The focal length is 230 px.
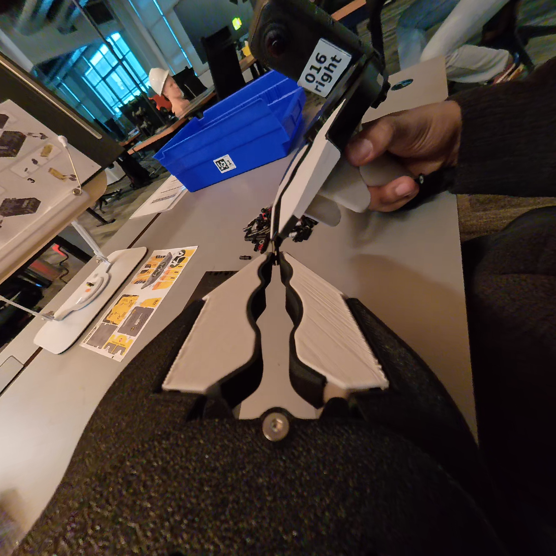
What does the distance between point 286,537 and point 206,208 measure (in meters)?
0.486

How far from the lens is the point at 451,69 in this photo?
4.405 ft

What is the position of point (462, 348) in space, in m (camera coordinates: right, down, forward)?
(0.113, 0.043, 0.142)

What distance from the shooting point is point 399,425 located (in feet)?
0.184

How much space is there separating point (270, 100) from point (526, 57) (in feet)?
6.211

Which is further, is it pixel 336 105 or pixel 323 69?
pixel 323 69

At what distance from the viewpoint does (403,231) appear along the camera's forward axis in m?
0.216

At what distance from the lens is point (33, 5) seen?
3.784 metres

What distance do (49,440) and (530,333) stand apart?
1.409ft

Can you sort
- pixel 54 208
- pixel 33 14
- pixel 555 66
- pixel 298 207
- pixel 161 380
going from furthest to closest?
1. pixel 33 14
2. pixel 54 208
3. pixel 555 66
4. pixel 298 207
5. pixel 161 380

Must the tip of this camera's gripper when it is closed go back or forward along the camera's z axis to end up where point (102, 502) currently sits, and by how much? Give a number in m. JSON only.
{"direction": "back", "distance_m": 0.111}

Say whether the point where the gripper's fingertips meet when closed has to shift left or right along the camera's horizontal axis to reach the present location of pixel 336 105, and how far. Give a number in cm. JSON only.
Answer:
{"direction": "right", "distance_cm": 4.3}

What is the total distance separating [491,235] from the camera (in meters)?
0.194

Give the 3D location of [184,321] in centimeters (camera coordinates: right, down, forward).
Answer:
(-3.4, 1.6, 8.5)

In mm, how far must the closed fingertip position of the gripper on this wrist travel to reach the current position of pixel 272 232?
19

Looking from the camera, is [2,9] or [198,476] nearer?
[198,476]

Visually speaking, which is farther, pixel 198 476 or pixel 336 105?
pixel 336 105

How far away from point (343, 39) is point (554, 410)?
26.3cm

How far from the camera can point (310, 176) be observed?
14.5 cm

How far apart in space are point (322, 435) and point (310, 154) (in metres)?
0.155

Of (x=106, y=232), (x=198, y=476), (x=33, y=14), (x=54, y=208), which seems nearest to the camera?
(x=198, y=476)

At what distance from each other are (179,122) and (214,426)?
97.32 inches

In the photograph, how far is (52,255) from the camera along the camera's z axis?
11.190ft

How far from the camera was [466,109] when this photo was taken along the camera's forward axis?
0.184m

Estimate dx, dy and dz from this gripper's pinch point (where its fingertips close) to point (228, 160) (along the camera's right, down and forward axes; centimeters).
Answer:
(-10.2, -22.5, 32.4)

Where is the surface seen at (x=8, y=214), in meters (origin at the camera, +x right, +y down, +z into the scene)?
(-0.355, -0.084, 0.308)

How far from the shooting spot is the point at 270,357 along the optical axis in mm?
197
